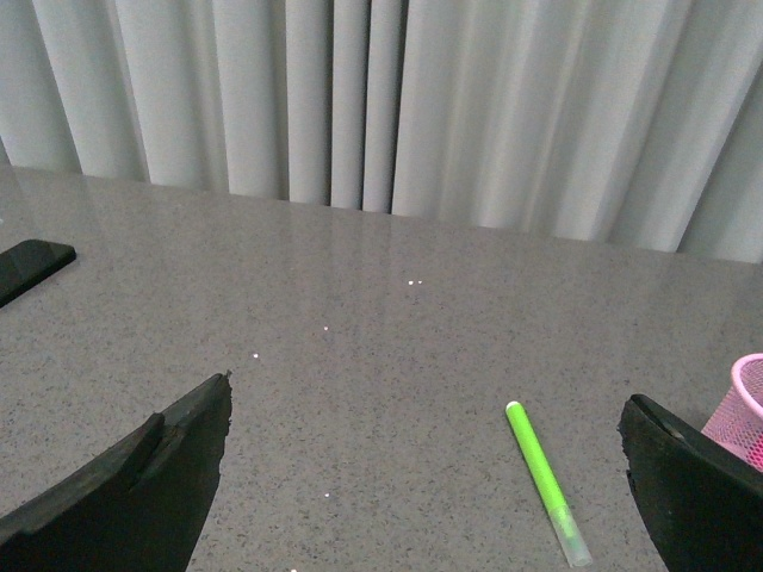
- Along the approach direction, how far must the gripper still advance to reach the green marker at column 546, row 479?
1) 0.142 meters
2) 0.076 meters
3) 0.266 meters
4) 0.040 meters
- 1
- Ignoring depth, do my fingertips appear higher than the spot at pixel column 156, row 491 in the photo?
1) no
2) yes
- 2
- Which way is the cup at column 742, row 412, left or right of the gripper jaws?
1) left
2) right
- 2
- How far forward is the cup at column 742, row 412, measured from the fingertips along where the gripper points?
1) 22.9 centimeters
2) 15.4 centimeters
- 2
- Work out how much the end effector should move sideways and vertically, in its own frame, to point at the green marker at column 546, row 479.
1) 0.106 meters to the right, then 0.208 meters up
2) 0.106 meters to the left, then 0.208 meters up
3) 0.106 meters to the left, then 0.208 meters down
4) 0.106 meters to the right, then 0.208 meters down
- 4
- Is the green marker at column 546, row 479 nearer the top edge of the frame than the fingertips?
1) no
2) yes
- 1
